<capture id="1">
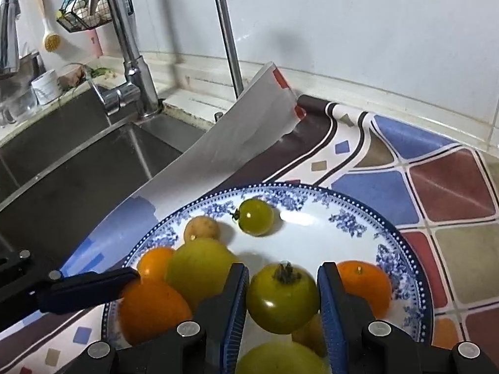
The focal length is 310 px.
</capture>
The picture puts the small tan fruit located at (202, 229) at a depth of 20.8 cm.
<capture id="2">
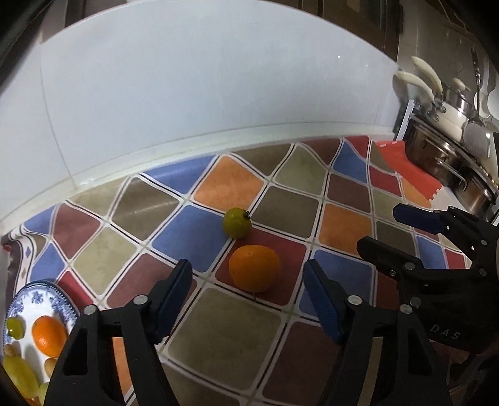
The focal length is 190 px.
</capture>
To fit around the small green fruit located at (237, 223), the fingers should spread 2.6 cm.
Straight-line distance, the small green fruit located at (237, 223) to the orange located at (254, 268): 5.3 cm.
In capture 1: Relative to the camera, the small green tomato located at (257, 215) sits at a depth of 21.8 cm.
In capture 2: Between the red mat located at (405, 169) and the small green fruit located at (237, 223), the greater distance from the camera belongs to the red mat.
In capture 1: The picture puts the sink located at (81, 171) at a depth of 38.0 cm.
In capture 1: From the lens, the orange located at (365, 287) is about 15.0 cm away.
